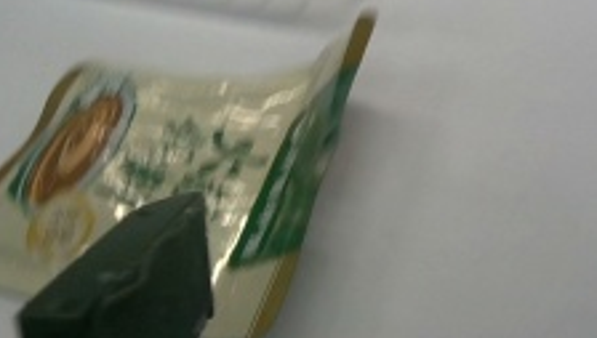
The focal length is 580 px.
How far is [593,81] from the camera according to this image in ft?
0.741

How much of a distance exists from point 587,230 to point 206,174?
0.145m

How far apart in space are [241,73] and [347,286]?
0.138 m

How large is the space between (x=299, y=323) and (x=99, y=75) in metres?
0.171

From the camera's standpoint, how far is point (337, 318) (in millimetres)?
186

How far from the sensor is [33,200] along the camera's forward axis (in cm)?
25.2

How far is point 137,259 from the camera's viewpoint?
80 mm

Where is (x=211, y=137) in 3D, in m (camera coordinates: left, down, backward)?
(0.035, -0.013, -0.248)

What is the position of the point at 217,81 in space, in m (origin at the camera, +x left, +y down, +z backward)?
(0.035, -0.039, -0.269)

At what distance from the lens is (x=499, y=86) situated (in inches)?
9.37

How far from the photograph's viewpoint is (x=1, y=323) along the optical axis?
8.89 inches

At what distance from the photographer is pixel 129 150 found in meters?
0.251

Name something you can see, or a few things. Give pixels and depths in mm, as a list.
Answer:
- packet [161, 158]: 246 mm

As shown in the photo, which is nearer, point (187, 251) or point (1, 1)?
point (187, 251)

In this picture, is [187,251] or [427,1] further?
[427,1]

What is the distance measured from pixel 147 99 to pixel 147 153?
0.101 feet

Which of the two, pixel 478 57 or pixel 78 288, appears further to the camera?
pixel 478 57

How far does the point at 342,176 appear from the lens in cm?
22.7
